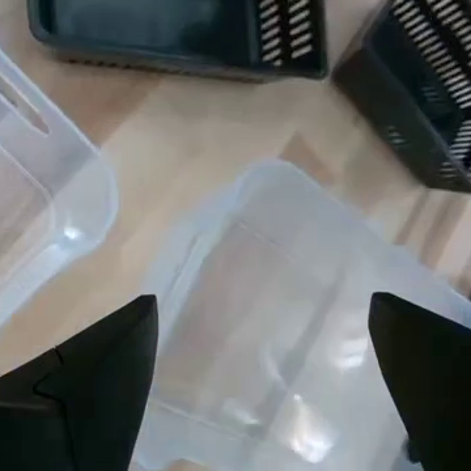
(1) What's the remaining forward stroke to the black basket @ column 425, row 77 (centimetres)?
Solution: 29.5
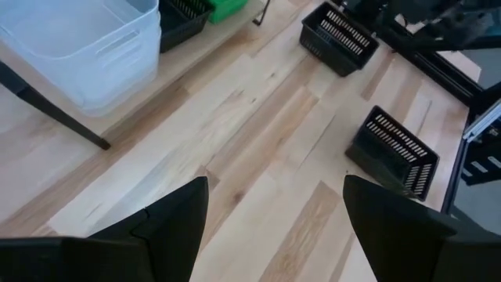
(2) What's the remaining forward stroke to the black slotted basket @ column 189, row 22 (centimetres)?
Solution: 32.5
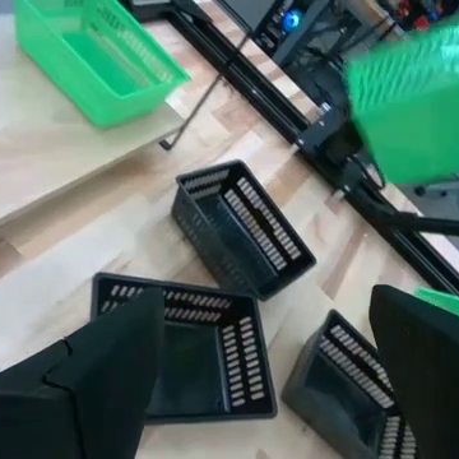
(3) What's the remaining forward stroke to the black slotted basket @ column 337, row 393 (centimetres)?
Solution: 27.6
